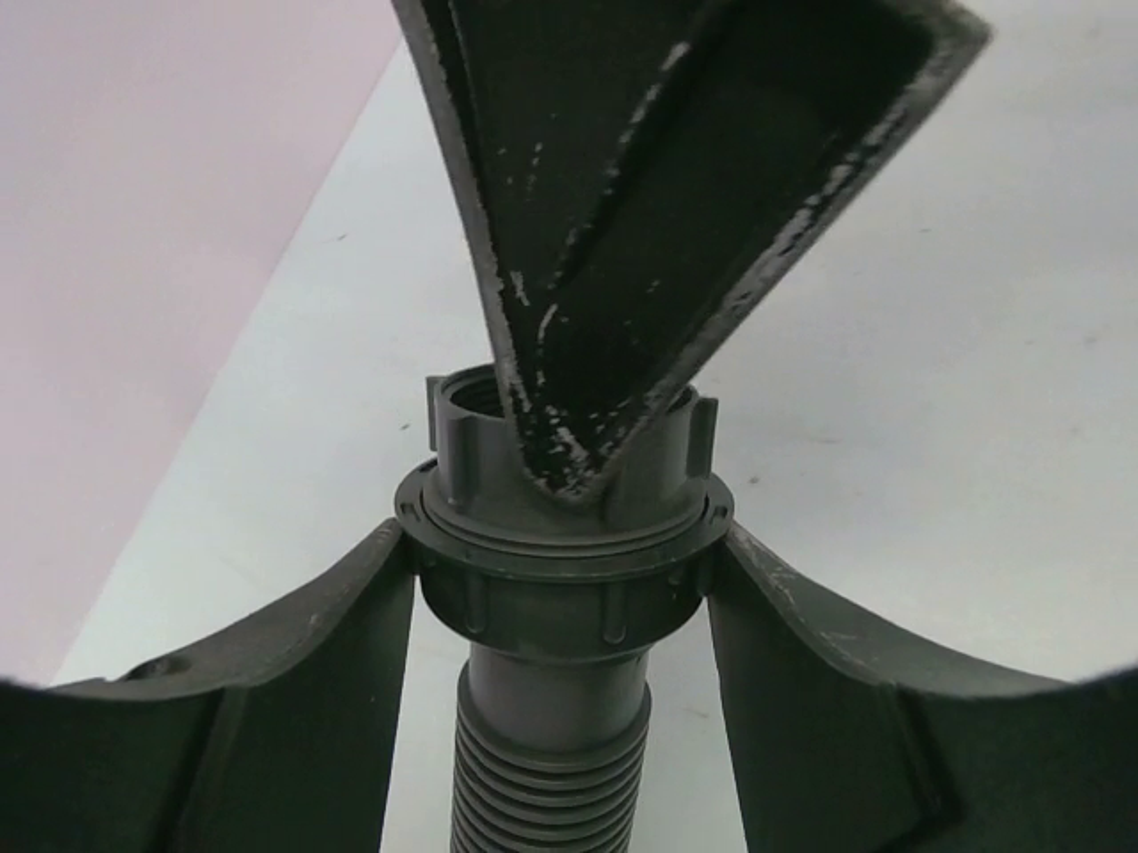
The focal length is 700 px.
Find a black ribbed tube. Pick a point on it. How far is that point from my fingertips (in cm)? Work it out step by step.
Where the fingertips would meet: pixel (566, 514), depth ~ 14.9 cm
Black ribbed tube: pixel (523, 800), depth ~ 14.5 cm
Forward = object depth - fingertip depth = 14.5 - 14.9 = -0.4 cm
Right of the fingertips ~ -0.9 cm
Down from the fingertips ~ 6.0 cm
Straight-line distance = sqrt(forward**2 + right**2 + down**2) = sqrt((-0.4)**2 + (-0.9)**2 + 6.0**2) = 6.1 cm
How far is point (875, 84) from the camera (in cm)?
7.6
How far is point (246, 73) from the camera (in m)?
0.527
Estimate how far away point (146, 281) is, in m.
0.503
